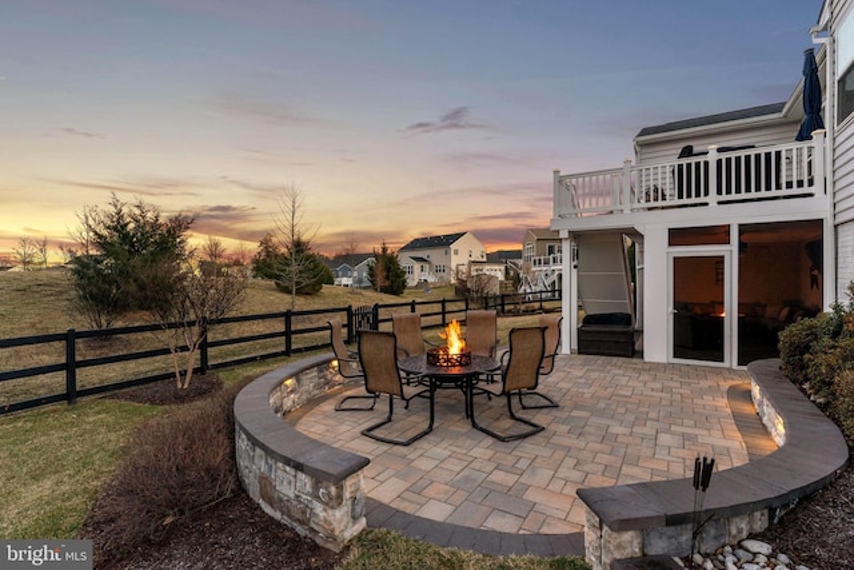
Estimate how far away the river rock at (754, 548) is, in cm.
192.4
